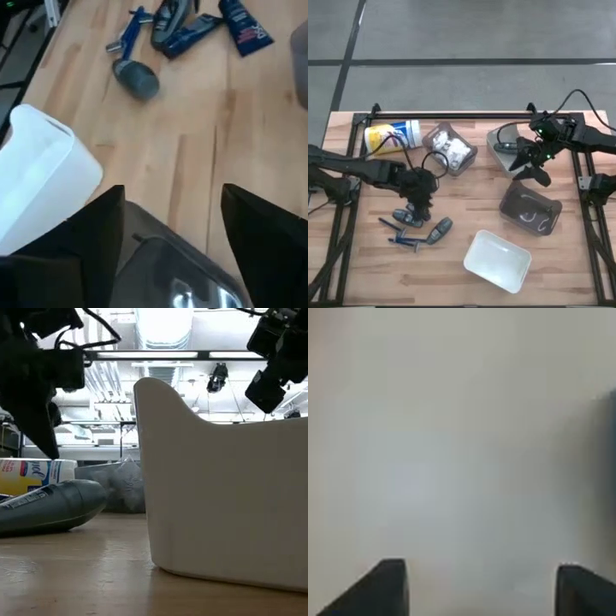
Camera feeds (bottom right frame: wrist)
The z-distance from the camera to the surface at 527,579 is 7.6 inches.
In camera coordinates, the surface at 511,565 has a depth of 7.6 inches.
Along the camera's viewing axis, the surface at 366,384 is 7.4 inches out.
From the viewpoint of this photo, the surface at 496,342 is 7.9 inches away.
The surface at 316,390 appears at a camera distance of 7.2 inches.
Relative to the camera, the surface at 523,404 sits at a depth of 7.9 inches.
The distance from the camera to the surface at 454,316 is 7.8 inches.
